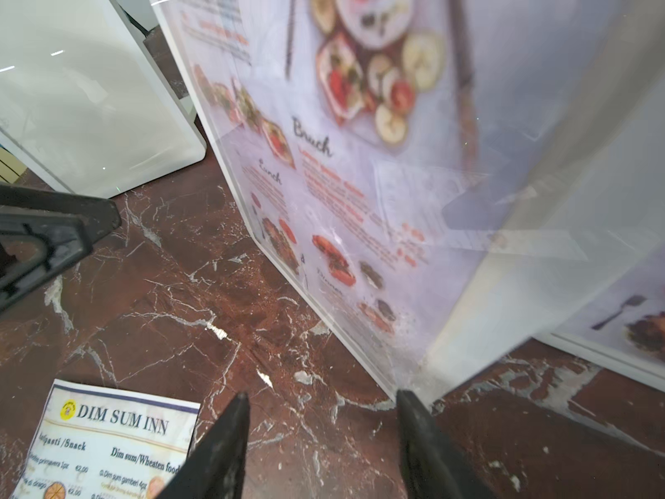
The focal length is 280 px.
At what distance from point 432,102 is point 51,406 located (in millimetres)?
331

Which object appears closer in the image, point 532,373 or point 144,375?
point 532,373

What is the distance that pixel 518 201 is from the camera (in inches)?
2.48

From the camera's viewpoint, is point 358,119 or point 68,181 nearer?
point 358,119

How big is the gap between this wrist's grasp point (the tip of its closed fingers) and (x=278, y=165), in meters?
0.089

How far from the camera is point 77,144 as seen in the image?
0.871ft

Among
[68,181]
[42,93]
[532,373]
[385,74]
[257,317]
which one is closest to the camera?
[385,74]

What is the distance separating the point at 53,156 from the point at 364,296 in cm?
34.2

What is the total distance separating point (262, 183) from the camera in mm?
143

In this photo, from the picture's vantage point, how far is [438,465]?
66 mm

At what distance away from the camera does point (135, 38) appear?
8.60 inches

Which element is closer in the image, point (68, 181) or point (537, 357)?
point (537, 357)

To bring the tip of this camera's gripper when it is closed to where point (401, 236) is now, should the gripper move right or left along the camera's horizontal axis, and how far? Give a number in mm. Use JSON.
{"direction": "right", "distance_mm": 25}

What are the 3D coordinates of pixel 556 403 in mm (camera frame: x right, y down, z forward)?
(119, 76, 155)

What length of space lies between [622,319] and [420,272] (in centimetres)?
10.2

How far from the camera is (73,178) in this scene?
28.5cm

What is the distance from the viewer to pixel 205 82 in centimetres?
12.3

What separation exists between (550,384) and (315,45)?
19.1cm

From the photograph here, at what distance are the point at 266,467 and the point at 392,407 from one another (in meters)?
0.084

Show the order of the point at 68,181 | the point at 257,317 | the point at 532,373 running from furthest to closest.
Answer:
1. the point at 68,181
2. the point at 257,317
3. the point at 532,373

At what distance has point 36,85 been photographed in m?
0.228

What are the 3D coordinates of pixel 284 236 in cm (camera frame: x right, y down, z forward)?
(-2.9, -0.7, 16.5)

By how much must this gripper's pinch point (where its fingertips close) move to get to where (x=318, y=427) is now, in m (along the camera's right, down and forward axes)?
(-0.006, 0.053, 0.078)

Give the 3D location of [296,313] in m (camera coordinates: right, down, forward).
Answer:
(-0.027, 0.044, 0.207)

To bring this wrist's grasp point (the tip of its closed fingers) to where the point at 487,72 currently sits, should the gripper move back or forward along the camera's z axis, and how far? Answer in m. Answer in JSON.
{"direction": "back", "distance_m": 0.041}

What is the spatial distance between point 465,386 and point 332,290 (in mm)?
95

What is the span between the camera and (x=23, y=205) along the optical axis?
138 millimetres
